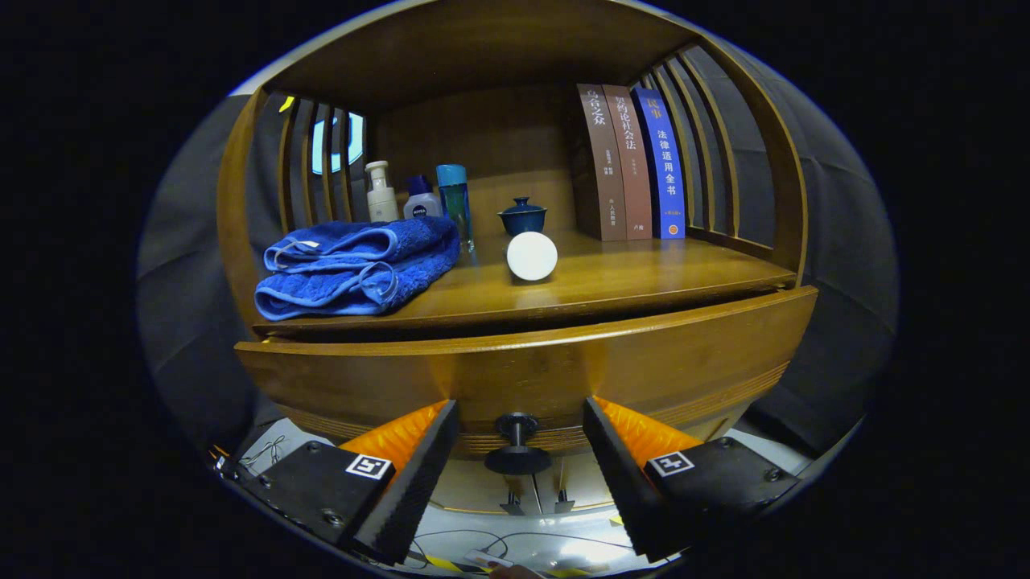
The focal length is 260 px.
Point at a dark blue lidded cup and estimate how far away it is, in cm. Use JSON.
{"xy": [522, 215], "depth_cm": 34.6}
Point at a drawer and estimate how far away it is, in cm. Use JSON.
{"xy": [531, 374], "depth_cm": 12.3}
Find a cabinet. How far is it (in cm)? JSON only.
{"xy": [708, 137], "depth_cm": 20.5}
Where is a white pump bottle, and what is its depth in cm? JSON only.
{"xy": [381, 193], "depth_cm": 32.0}
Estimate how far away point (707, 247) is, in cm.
25.0
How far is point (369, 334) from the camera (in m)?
0.156
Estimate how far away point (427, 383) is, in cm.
12.5
